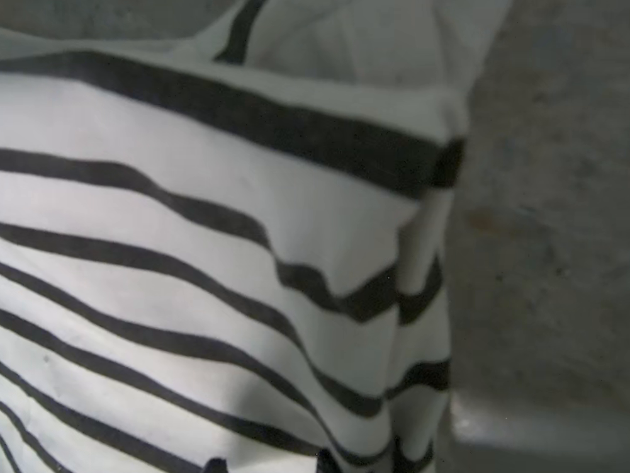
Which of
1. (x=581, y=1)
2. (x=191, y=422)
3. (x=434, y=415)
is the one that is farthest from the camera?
(x=191, y=422)

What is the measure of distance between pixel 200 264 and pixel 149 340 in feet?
0.092

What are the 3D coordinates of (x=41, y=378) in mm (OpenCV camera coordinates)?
(-81, 39, 117)

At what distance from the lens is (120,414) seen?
0.357 feet

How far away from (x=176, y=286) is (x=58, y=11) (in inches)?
2.56

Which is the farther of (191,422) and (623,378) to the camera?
(191,422)

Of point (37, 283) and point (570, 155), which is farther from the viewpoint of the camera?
point (37, 283)

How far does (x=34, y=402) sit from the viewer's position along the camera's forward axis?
123 mm

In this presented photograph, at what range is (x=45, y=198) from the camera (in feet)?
0.274

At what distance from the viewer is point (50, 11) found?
0.301 ft

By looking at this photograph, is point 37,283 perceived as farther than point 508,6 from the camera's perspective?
Yes

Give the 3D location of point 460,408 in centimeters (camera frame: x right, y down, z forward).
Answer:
(2.7, 3.0, 8.3)

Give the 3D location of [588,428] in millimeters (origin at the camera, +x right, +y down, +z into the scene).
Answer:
(44, 29, 74)

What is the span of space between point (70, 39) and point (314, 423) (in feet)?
0.313

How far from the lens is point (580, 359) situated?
71mm

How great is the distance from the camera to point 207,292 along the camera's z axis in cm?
8.3

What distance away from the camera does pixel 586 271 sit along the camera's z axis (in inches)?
2.61

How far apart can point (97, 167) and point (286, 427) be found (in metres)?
0.062

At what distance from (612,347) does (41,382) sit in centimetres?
13.7

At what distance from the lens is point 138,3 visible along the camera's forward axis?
0.082m

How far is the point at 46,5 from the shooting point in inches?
3.61

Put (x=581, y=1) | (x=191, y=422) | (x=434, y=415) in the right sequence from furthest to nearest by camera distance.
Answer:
(x=191, y=422), (x=434, y=415), (x=581, y=1)

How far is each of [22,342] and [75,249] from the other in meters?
0.050
